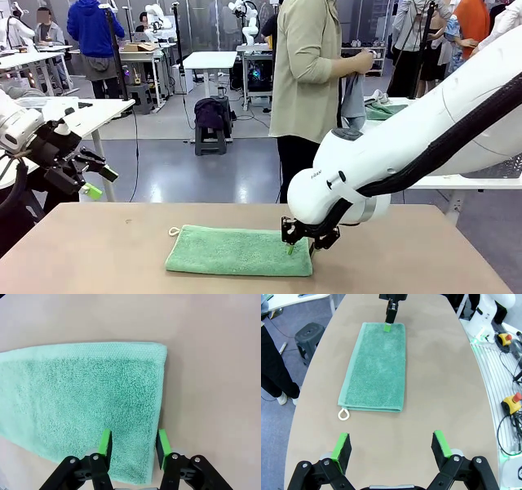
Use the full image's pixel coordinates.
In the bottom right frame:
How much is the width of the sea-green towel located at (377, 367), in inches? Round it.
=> About 7 inches.
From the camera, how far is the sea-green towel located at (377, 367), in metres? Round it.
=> About 0.44 metres.
